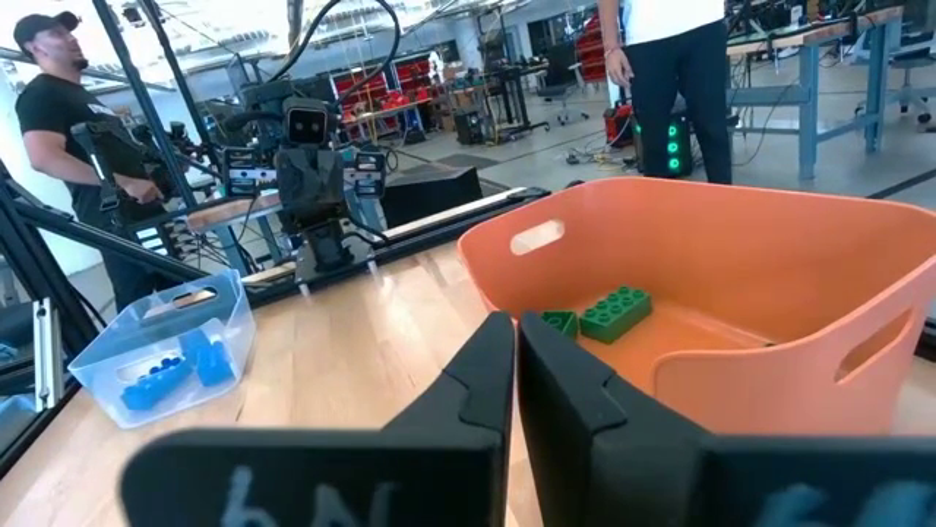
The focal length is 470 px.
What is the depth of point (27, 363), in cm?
67.0
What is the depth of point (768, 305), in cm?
34.4
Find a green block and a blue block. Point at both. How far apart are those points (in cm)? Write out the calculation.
Green block: pixel (619, 312), depth ≈ 41.1 cm
Blue block: pixel (141, 395), depth ≈ 46.2 cm
Difference across the image ≈ 46.6 cm
Depth difference = 46.2 - 41.1 = 5.1 cm
Straight-line distance = √(difference across the image² + depth difference²) = √(46.6² + 5.1²) = 46.9 cm
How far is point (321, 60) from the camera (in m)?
4.758
